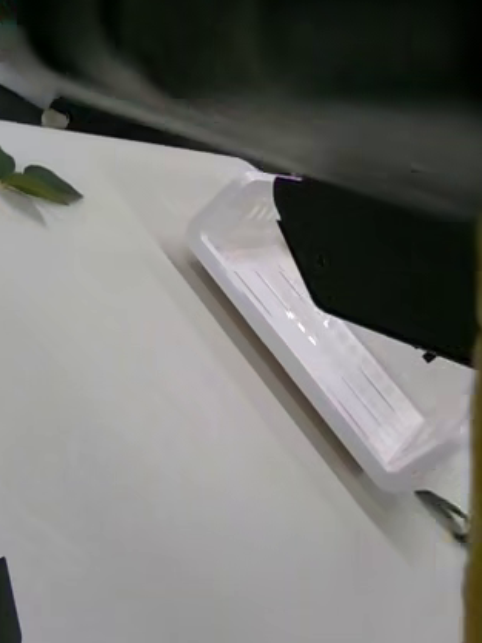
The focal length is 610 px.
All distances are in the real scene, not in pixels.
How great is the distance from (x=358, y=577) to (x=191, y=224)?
0.392m

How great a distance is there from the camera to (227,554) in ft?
1.479

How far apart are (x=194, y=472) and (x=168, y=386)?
81 millimetres

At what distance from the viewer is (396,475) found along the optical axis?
23.56 inches

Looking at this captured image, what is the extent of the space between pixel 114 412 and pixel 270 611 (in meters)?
0.181

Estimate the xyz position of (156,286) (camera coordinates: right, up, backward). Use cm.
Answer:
(-8.6, 3.7, -62.3)

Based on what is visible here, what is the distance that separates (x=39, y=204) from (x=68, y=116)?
204.3cm

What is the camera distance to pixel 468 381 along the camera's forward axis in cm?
78.5

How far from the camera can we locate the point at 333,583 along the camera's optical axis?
0.503 metres

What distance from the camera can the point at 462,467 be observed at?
82.2 centimetres

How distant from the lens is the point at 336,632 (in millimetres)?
470

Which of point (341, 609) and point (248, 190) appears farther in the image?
point (248, 190)

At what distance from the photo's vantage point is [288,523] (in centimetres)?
51.7

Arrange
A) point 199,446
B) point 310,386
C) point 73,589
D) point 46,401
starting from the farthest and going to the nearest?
1. point 310,386
2. point 199,446
3. point 46,401
4. point 73,589

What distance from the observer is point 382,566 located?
0.562 meters

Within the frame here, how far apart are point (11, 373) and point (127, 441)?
95 millimetres

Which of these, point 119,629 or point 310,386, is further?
point 310,386

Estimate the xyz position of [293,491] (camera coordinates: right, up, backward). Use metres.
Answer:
(0.047, -0.150, -0.548)

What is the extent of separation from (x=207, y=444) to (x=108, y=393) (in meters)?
0.094

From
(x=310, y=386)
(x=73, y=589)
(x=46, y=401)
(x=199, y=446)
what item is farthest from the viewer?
(x=310, y=386)

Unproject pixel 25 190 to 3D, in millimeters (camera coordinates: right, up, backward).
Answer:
(-200, 123, -568)

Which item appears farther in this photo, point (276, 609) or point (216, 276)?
point (216, 276)

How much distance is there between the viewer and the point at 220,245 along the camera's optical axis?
2.411ft
